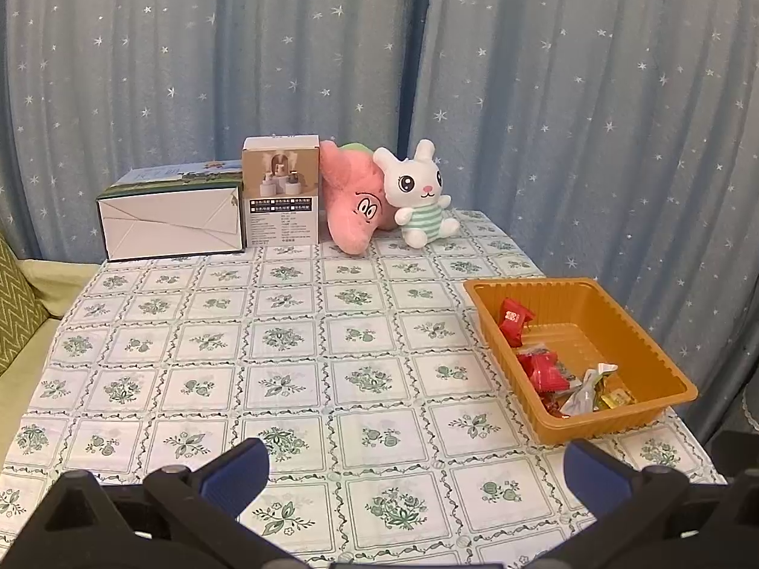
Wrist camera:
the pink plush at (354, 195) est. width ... 111 millimetres.
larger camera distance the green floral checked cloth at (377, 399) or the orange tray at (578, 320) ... The orange tray.
